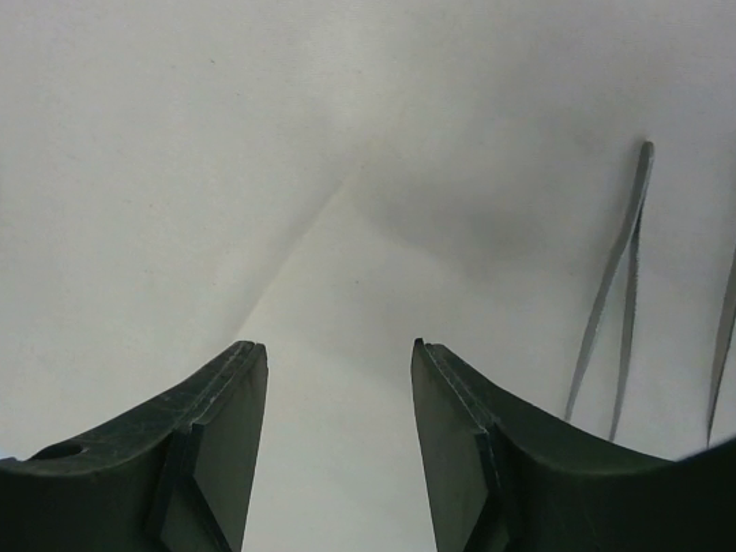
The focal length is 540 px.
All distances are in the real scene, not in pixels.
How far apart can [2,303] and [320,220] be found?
176 millimetres

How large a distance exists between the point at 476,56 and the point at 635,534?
6.32 inches

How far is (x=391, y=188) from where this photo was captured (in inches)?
7.91

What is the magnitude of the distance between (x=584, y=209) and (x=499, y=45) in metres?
0.064

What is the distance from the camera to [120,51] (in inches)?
7.54

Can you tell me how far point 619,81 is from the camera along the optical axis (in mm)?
173

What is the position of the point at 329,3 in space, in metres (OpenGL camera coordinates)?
(-0.013, 0.089, -0.175)

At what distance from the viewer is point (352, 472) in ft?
0.901

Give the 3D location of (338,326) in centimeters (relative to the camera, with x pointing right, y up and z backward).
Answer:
(-1.3, -2.2, -23.3)

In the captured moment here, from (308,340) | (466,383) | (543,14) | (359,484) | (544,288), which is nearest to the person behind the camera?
(466,383)

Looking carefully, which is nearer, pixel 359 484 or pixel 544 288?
pixel 544 288

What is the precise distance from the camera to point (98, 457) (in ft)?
0.220

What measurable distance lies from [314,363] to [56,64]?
160 millimetres

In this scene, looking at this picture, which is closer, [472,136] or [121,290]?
[472,136]

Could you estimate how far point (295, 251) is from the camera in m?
0.219

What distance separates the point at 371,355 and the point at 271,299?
0.050 m

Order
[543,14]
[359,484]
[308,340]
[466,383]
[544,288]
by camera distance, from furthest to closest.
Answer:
[359,484]
[308,340]
[544,288]
[543,14]
[466,383]

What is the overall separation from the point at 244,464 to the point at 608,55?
0.160 m

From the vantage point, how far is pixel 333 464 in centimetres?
27.4

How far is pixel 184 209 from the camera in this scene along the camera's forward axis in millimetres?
218

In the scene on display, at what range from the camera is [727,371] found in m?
0.216

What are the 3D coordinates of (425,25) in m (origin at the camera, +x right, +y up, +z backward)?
(0.019, 0.081, -0.173)

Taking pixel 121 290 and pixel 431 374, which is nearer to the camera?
pixel 431 374
